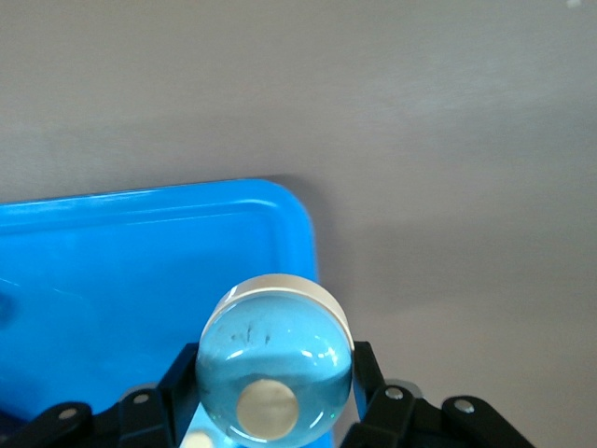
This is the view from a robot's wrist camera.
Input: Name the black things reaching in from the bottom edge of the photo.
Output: Gripper fingers
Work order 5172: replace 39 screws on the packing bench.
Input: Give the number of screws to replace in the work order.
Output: 39 screws
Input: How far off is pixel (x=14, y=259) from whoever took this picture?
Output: Around 25.9 centimetres.
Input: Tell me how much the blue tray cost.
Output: The photo can't show what the tray cost.
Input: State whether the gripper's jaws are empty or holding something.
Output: The jaws are holding a rounded, see-through object.
